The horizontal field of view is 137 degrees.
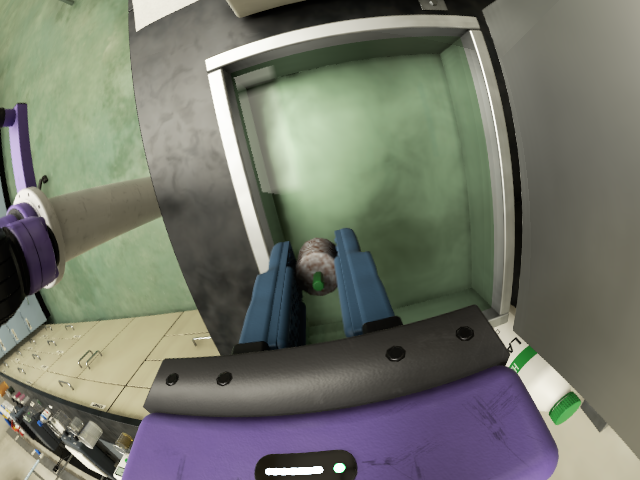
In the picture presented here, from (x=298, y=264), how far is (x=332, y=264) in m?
0.02

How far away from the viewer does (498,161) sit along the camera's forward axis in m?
0.16

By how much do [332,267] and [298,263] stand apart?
0.02 metres

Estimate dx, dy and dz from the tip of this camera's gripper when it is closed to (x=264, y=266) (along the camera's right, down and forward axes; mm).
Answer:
(-37, 9, 30)

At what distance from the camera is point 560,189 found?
11.3cm

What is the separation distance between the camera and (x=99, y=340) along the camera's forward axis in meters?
1.09

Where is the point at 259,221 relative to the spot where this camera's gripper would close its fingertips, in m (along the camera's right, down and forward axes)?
(-0.039, -0.022, 0.022)

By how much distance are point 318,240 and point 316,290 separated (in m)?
0.04

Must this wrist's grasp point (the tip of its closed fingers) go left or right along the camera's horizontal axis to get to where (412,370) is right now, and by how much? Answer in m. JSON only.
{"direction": "right", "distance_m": 0.021}

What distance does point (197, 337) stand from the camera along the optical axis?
94.4cm

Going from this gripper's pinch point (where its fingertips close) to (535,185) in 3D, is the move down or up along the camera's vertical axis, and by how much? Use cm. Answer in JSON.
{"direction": "up", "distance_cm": 4.6}

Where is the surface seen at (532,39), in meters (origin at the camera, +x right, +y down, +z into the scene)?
(0.123, -0.116, 0.089)

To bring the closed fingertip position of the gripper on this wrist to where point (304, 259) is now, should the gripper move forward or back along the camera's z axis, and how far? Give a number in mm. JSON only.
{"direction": "back", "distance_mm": 20}

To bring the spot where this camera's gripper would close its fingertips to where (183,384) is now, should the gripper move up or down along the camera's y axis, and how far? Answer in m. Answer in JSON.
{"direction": "down", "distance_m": 0.030}

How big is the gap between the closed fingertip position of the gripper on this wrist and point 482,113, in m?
0.16

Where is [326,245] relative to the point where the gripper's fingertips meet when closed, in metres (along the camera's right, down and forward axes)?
(0.005, -0.006, -0.008)

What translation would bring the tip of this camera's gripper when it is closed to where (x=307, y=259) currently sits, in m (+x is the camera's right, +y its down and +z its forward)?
(-0.005, 0.000, -0.020)

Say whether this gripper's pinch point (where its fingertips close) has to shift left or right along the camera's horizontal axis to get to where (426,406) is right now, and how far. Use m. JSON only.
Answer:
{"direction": "right", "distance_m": 0.022}

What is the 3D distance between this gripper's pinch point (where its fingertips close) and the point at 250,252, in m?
0.22

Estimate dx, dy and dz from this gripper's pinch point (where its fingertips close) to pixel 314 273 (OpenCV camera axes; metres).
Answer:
(-0.001, 0.007, -0.018)
